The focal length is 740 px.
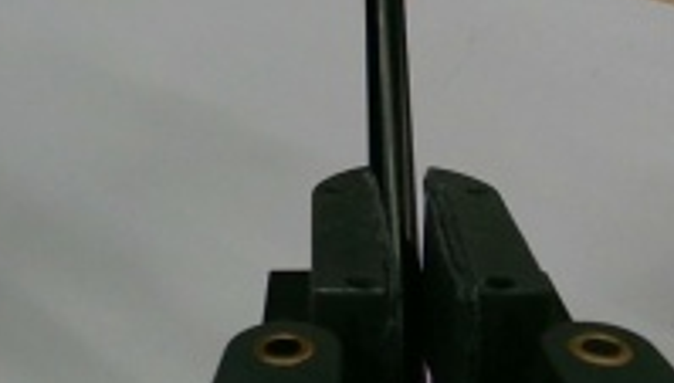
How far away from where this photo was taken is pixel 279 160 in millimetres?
303

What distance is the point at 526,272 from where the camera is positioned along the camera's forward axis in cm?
7.9

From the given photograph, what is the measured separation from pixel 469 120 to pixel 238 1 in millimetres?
170

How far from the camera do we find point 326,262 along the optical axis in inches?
3.22

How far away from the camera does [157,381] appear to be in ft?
0.725

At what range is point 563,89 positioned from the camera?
1.103ft

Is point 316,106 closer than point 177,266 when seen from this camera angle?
No

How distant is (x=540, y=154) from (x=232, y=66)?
0.514ft

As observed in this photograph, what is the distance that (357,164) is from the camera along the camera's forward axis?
0.986 feet

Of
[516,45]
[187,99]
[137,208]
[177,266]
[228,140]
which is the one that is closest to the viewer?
[177,266]

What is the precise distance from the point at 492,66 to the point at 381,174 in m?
0.272

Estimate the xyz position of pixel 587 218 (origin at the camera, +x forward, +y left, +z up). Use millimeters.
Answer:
(269, -92, -10)

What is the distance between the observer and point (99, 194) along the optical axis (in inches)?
11.46

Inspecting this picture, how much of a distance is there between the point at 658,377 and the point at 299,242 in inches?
8.02

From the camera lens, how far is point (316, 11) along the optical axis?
1.335ft

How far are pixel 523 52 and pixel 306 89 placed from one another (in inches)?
4.32

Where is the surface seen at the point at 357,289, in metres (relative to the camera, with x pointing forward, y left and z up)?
(0.077, -0.002, -0.010)

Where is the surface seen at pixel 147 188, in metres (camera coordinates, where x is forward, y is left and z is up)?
(0.294, 0.076, 0.001)

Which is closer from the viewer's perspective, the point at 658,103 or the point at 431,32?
the point at 658,103

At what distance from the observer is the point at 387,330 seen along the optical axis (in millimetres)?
77

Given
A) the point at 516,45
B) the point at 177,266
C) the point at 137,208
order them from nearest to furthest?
the point at 177,266
the point at 137,208
the point at 516,45

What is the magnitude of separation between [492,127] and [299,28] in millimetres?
129
